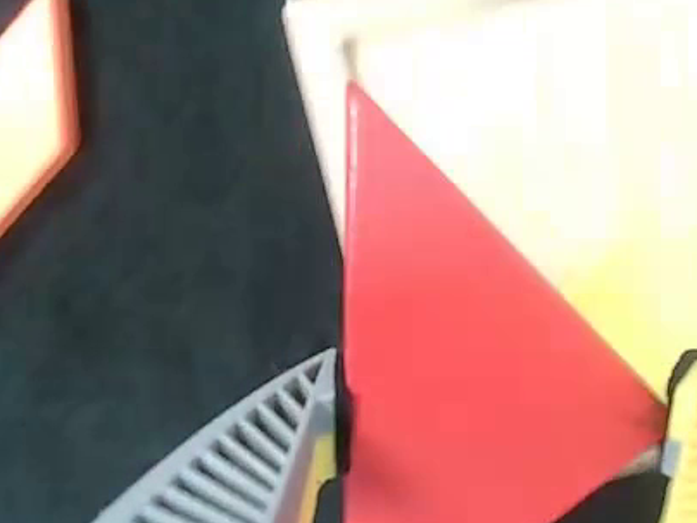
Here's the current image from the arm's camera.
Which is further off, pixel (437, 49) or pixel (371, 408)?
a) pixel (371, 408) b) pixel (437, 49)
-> b
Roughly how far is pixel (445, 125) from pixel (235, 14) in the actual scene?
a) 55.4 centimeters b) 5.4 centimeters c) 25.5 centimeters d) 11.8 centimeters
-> b
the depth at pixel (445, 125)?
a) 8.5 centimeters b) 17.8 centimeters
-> b
